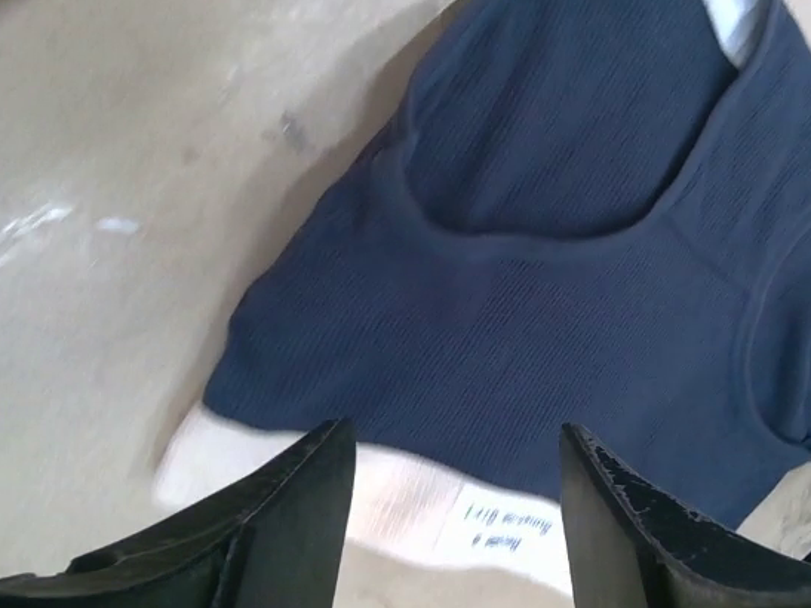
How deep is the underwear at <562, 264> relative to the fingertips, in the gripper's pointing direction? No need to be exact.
9 centimeters

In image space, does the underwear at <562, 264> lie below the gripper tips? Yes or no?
No

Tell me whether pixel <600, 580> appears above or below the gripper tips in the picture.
Below

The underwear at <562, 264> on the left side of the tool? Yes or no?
No

